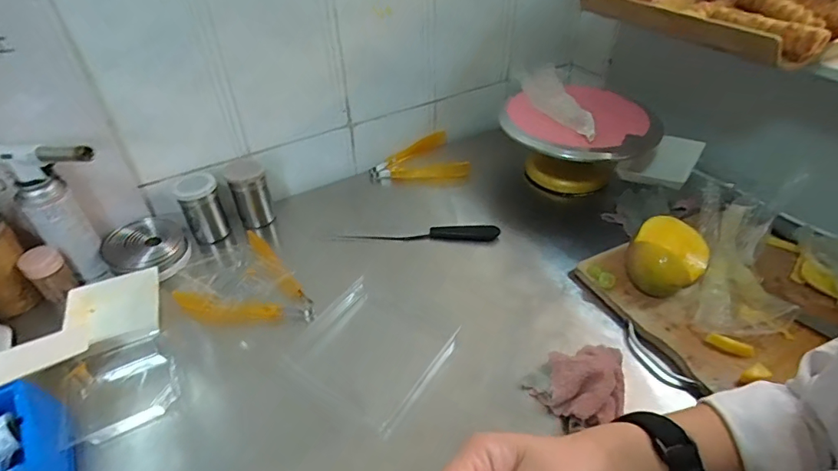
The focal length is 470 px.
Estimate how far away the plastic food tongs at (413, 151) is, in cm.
98.5
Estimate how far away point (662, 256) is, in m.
0.66
